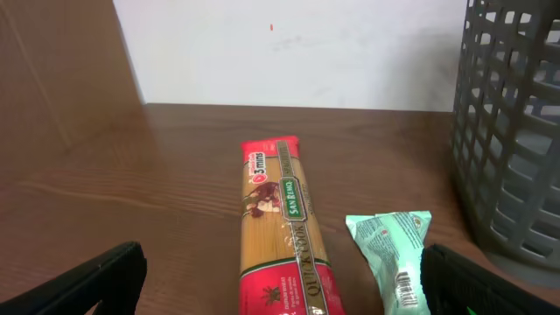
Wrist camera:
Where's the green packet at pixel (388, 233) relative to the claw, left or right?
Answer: right
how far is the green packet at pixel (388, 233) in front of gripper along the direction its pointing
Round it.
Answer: 13 centimeters
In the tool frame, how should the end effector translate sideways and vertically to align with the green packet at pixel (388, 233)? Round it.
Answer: right 10 centimeters and down 10 centimeters
